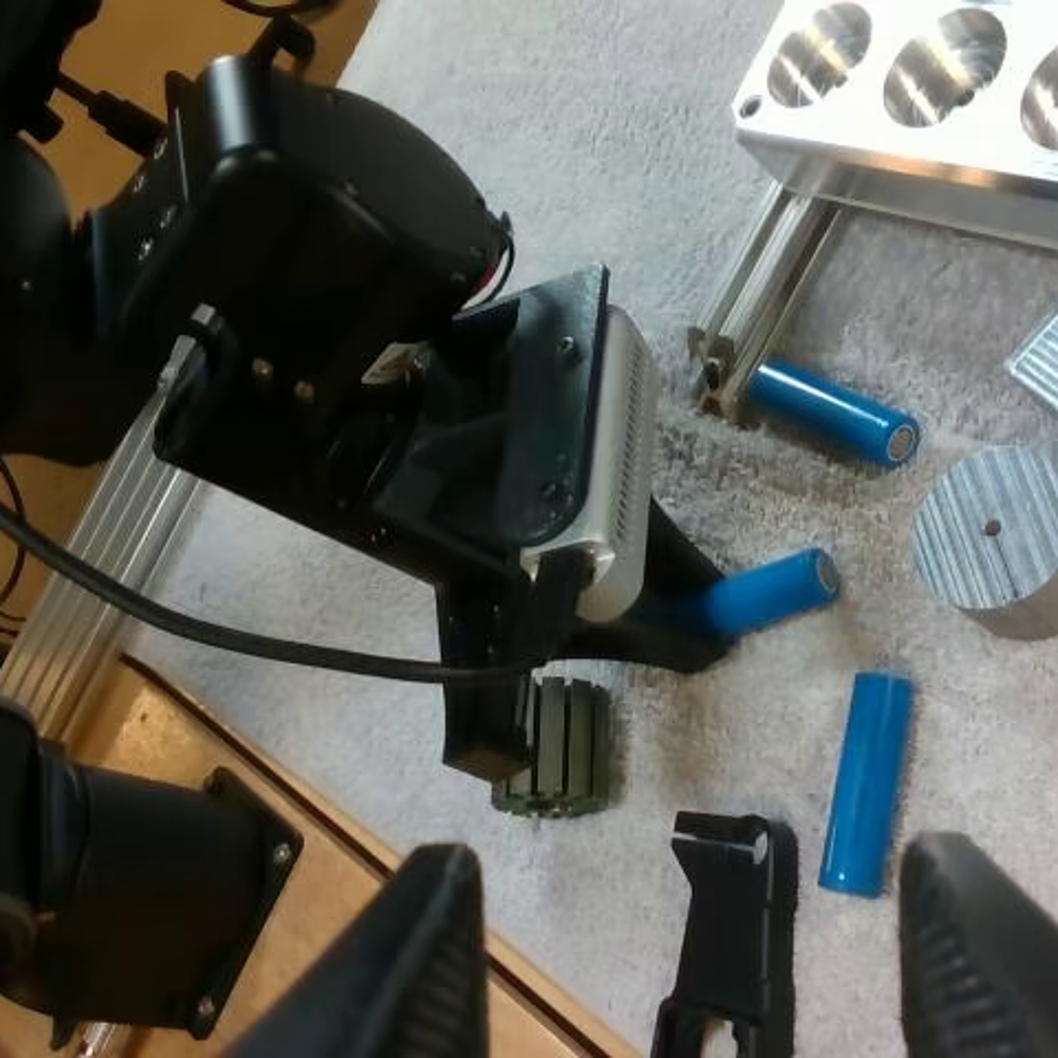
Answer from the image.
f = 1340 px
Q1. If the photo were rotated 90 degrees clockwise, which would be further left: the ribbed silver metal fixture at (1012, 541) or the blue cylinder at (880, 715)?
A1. The blue cylinder

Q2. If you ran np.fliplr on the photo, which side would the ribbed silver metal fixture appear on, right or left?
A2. Left

